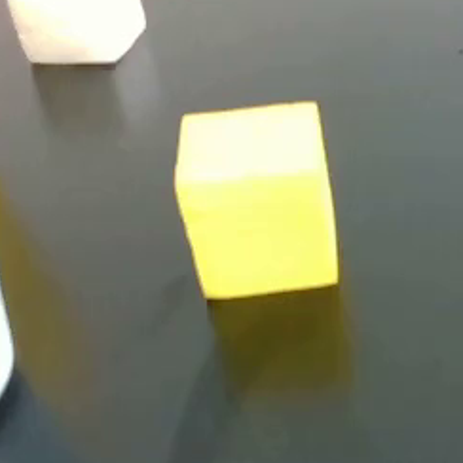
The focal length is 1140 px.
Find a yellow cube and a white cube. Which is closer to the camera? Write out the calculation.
Yellow cube: pixel (255, 194), depth ≈ 25.2 cm
White cube: pixel (76, 4), depth ≈ 35.8 cm
Depths: 25.2 < 35.8
Closer to the camera: yellow cube
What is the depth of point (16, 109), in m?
0.352
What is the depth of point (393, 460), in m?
0.225
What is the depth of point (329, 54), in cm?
35.6
